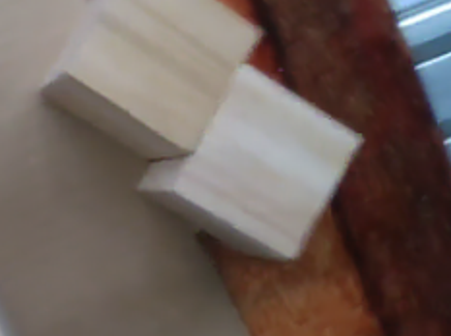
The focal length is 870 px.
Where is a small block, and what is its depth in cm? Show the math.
Pixel: (159, 47)
Edges: (85, 18), (220, 98)
Apparent size = sqrt((220 - 85)^2 + (98 - 18)^2) = 157 px
Actual size ≈ 6.2 cm
Distance = focal length * actual size / apparent size = 870 * 6.2 / 157 = 34.4 cm
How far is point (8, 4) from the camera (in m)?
0.386
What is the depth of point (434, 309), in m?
0.438
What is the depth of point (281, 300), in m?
0.424
